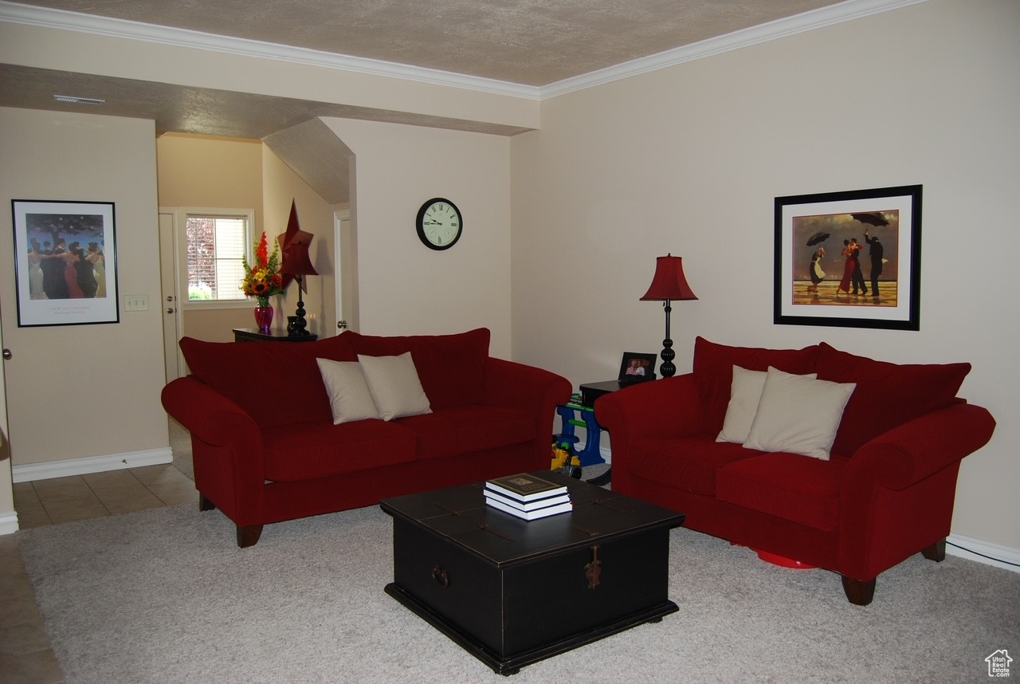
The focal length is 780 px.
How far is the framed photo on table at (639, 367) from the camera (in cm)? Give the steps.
Opposite edges: (618, 374), (656, 374)
True size: about 24.8 cm
Size in the image = 656 - 618 = 38 px
Depth = focal length * true size / size in the image = 780 * 24.8 / 38 = 509.1 cm
